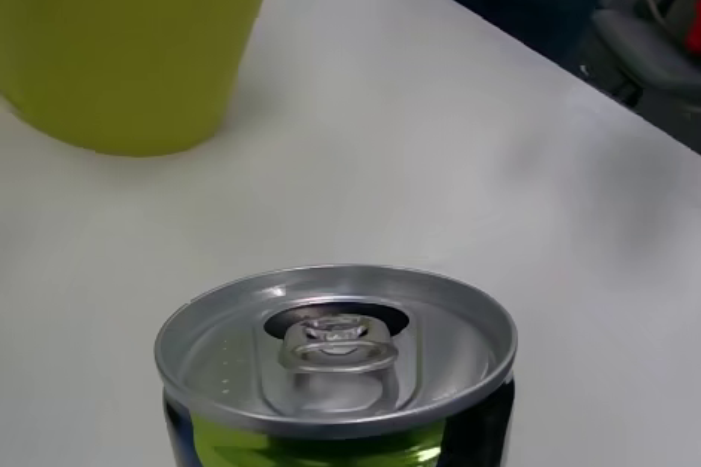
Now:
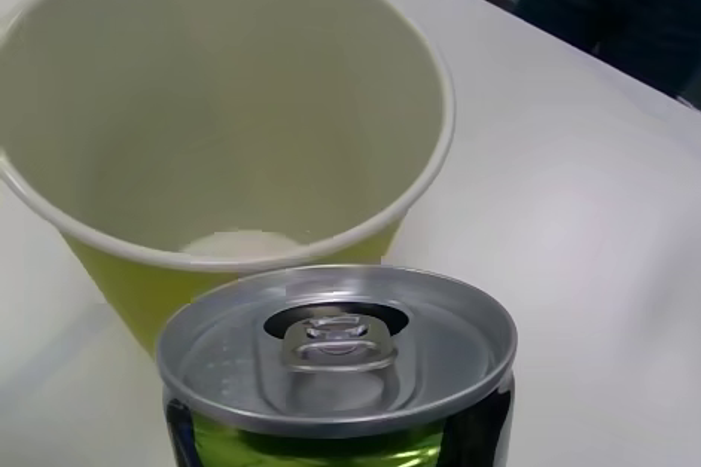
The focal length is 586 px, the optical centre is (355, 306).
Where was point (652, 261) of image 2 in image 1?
[518, 135]
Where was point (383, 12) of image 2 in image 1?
out of view
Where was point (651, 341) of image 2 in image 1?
[519, 185]
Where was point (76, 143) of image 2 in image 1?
out of view
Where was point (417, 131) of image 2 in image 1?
out of view
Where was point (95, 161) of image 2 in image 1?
out of view
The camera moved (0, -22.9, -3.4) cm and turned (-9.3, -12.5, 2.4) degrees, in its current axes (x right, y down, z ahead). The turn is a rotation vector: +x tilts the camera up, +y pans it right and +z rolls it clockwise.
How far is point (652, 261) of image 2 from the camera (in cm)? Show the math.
In image 1: (518, 135)
Lens distortion: small
Without the rotation = (518, 135) rotated by (9.3, 12.5, -2.4) degrees = (674, -8)
Parallax in y = -8 - 261 = -269 px
Pixels from centre = -8 - 306 = -314 px
Depth = (focal length × move down - pixels from centre × move ahead) / parallax = (586 × (-22.9) - (-314) × (-3.4)) / (-269) = (-13419.4 - 1067.6) / (-269) = -14487 / (-269) = 53.9 cm
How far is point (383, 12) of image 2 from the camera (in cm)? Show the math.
In image 1: out of view, so can't triangulate
Depth ≈ 30.5 cm
